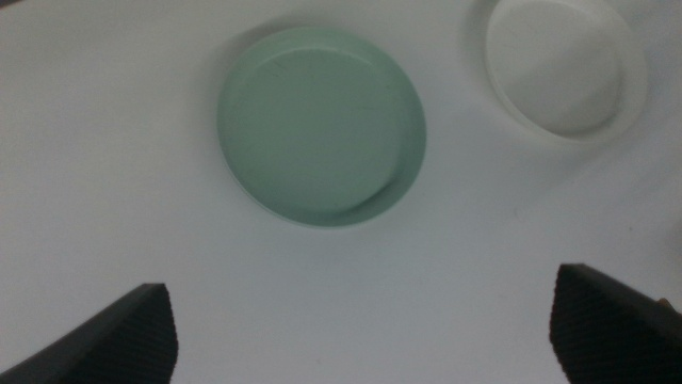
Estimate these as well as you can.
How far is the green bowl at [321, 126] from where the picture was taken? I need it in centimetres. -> around 44.4 centimetres
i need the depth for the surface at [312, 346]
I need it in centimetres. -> around 38.6 centimetres
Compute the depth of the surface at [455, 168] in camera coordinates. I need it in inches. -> around 18.0 inches
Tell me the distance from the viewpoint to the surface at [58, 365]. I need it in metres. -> around 0.081 metres
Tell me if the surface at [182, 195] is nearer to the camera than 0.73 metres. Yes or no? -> yes
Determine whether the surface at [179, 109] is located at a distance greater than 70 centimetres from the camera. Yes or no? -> no
